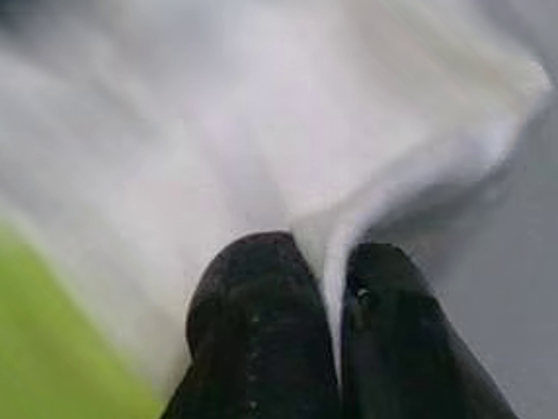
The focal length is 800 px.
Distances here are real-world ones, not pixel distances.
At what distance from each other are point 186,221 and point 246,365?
5.2 cm

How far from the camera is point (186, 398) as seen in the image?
6.7 cm

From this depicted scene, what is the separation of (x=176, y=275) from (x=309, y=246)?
0.92 inches

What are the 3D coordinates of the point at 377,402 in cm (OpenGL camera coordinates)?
(0.8, -1.6, -6.5)

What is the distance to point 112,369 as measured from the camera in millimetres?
99

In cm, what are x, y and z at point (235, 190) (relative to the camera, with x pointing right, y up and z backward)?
(-0.7, 0.3, -12.1)

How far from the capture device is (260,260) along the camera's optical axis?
0.081 meters

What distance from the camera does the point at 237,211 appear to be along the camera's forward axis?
117 millimetres

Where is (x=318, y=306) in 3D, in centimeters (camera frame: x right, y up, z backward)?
(0.4, -1.0, -7.7)

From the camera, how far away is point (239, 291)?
0.075 metres

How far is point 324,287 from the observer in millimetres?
82

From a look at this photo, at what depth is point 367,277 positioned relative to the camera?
8.2cm

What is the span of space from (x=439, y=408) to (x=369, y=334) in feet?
0.034

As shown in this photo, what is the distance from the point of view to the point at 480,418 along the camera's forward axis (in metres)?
0.064

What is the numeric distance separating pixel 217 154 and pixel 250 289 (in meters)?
0.054

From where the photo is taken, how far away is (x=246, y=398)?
6.3 cm
